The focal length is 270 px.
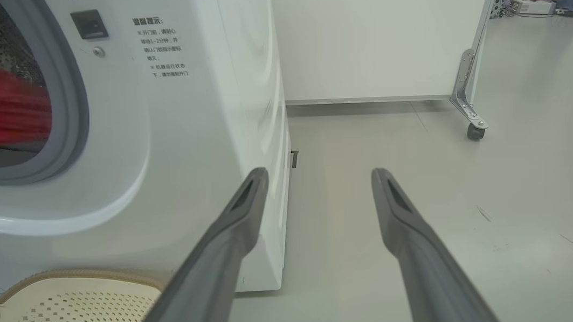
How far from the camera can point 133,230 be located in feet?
1.125

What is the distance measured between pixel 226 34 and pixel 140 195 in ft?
0.634

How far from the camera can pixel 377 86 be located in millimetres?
827

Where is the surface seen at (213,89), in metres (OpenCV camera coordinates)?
(-0.059, -0.058, 0.217)

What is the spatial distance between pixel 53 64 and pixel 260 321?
434mm

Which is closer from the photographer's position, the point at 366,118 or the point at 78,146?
the point at 78,146

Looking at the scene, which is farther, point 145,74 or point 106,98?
point 106,98

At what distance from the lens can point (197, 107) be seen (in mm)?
229

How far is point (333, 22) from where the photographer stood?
706 millimetres

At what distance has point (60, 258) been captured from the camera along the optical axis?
39.4 cm

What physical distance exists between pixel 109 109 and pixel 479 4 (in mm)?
860

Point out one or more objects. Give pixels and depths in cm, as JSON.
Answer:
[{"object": "castor", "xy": [474, 130], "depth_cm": 73.1}, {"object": "basket", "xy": [67, 303], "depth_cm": 43.1}, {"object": "washing machine", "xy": [207, 120], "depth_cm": 23.6}]

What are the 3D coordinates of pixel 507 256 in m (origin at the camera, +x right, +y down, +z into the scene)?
(0.421, 0.184, 0.470)

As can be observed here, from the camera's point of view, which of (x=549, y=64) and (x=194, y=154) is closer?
(x=194, y=154)

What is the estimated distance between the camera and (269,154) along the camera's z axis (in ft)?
1.363

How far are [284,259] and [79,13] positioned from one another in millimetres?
470

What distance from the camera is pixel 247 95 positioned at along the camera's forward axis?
30.2 centimetres

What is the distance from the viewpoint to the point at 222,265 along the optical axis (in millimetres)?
67
